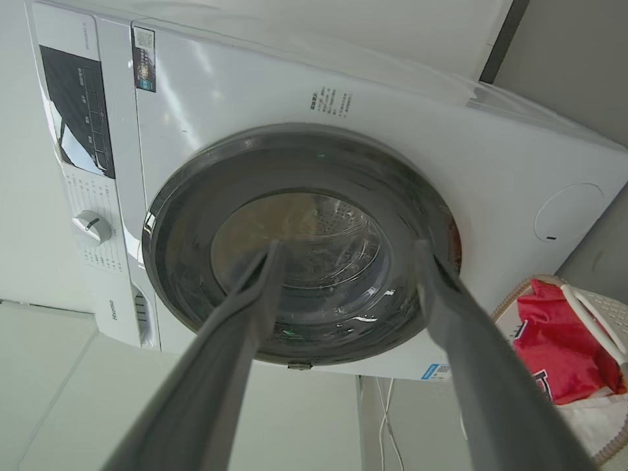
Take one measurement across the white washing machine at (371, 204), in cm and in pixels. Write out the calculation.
Physical span ≈ 80.6 cm
Edges: (59, 164), (585, 232)
Span in the image = sqrt((585 - 59)^2 + (232 - 164)^2) = 530 px
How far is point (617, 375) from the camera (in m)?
0.42
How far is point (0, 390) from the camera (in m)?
0.94
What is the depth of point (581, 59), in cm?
63.3
